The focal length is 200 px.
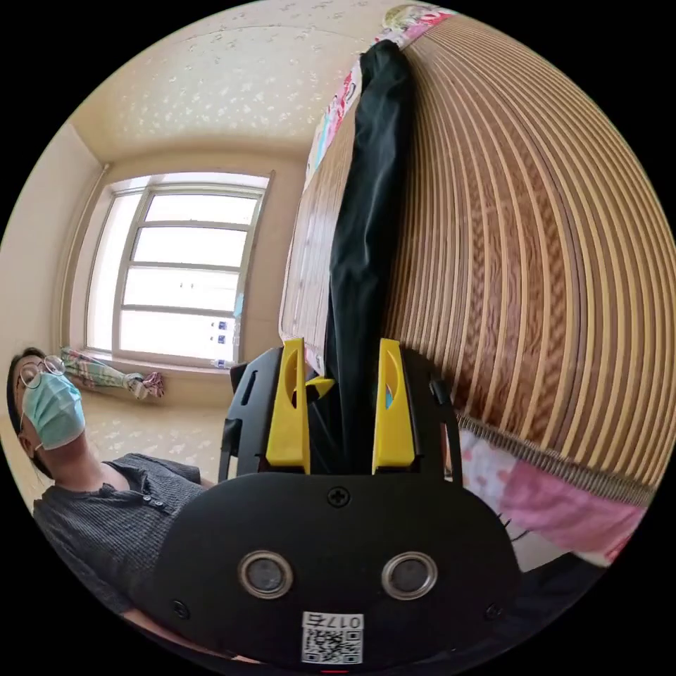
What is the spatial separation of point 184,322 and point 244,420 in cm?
165.6

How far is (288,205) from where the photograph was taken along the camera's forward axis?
1.220 m

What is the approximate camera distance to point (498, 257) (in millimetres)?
79

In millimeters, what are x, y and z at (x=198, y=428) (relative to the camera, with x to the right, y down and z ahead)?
(-853, 515, 980)

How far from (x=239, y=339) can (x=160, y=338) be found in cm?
72.6

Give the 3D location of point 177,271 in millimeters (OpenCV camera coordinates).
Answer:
(-1258, -577, 1187)

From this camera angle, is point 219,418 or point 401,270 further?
point 219,418

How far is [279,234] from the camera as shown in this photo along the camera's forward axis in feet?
4.069

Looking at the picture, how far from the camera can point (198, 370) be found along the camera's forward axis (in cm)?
123.3

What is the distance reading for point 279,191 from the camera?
3.871ft

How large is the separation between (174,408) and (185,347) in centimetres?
47.0

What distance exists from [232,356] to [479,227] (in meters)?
1.509

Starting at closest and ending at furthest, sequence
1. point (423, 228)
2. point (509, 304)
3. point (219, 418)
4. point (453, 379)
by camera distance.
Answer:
point (509, 304), point (453, 379), point (423, 228), point (219, 418)

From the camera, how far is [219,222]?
4.074ft

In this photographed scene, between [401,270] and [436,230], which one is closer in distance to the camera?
[436,230]

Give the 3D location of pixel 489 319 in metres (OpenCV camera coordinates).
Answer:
(0.080, -0.013, 0.085)

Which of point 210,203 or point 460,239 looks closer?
point 460,239

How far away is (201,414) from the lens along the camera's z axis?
44.77 inches

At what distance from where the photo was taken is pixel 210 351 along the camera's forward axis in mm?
1319

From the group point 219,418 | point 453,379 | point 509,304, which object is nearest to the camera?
point 509,304

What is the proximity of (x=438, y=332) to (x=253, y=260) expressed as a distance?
1.404 meters

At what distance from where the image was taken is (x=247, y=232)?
4.325 feet

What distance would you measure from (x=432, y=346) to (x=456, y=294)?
0.036m
